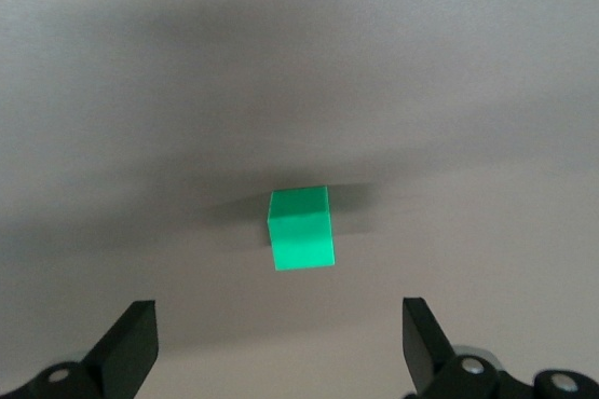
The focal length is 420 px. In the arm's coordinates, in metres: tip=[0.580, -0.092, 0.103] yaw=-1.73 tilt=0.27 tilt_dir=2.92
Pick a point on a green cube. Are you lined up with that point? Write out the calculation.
Green cube: at (300, 228)
Spot straight below the gripper: (290, 201)
Error right in the image ~ 0.006 m
Error up in the image ~ -0.010 m
Image right, in the arm's axes = (cos(yaw), sin(yaw)) = (cos(-1.73), sin(-1.73)) = (-0.159, -0.987)
Image up, in the arm's axes = (-sin(yaw), cos(yaw)) = (0.987, -0.159)
Move = error right * image right + error up * image up = 0.006 * (-0.159, -0.987) + (-0.010) * (0.987, -0.159) = (-0.011, -0.004) m
Goal = tip + move = (0.580, -0.092) + (-0.011, -0.004) = (0.569, -0.096) m
Distance to move = sqrt((-0.011)**2 + (-0.004)**2) = 0.012 m
Lined up (within 0.02 m)? 0.012 < 0.02, so yes
